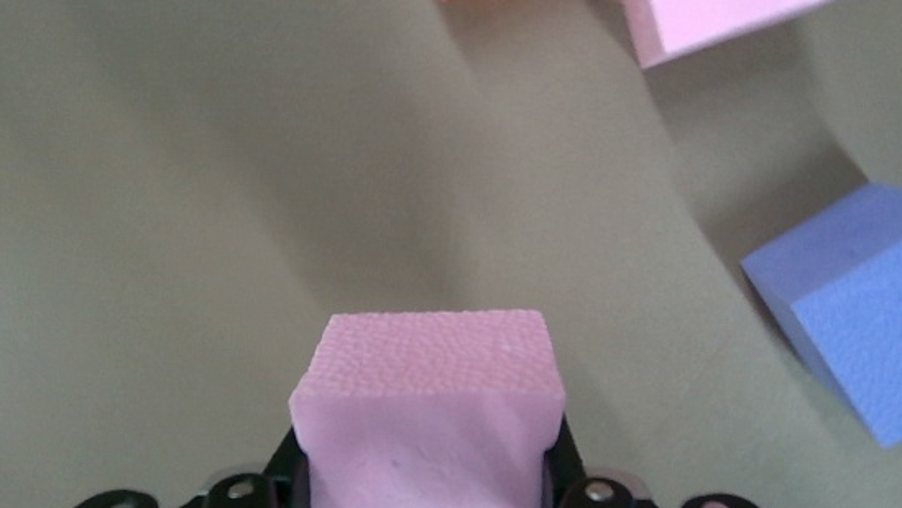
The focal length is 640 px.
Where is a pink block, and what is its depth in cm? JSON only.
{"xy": [429, 415], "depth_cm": 12.8}
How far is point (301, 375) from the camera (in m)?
0.298
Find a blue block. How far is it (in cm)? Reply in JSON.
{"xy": [879, 288], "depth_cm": 20.3}
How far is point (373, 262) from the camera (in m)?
0.285
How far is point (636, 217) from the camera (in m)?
0.267
